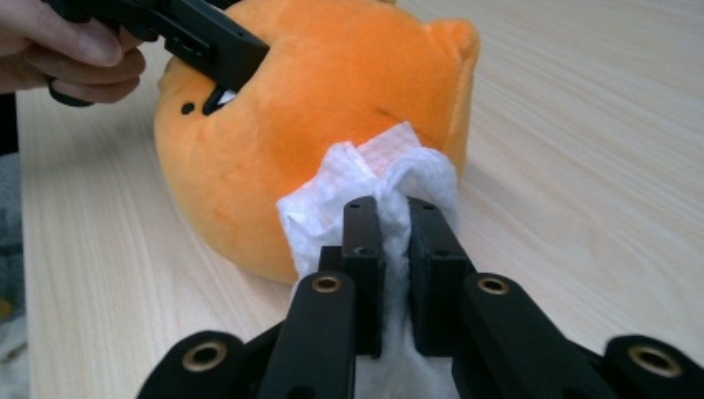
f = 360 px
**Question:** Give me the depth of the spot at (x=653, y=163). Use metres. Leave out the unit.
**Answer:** 0.205

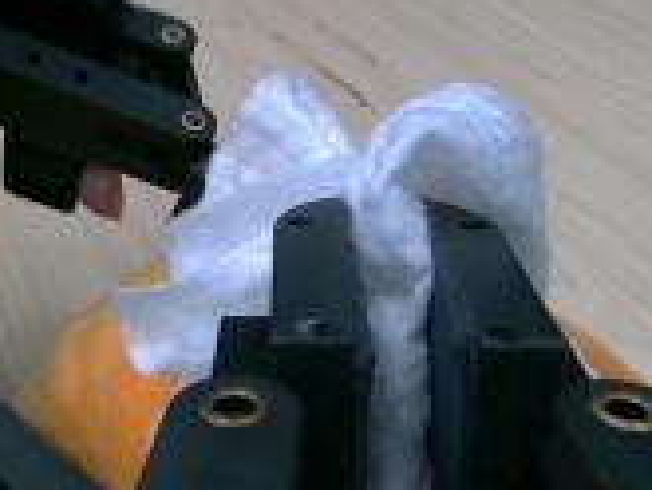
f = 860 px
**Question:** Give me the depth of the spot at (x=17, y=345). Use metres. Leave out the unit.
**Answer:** 0.291

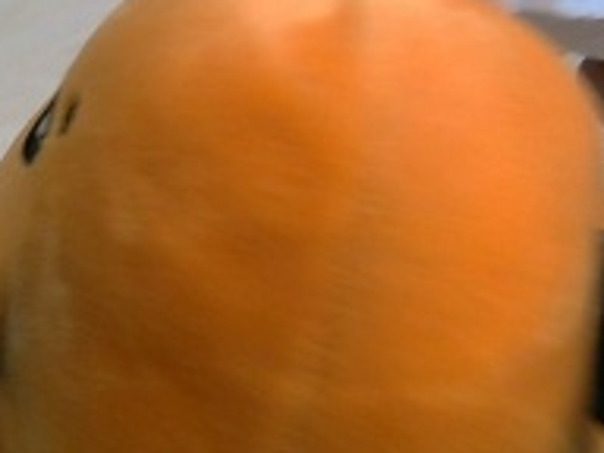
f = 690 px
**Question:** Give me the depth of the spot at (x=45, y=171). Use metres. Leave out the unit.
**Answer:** 0.085

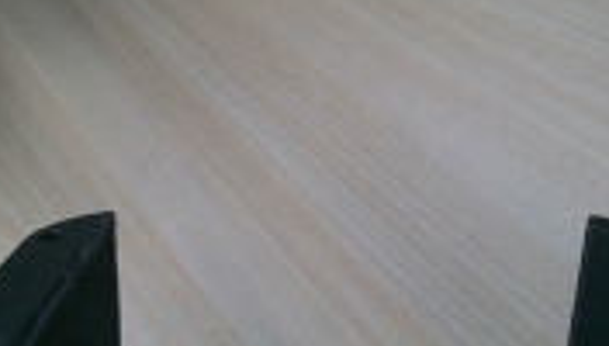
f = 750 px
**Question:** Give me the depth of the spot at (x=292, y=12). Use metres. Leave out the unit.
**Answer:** 0.214

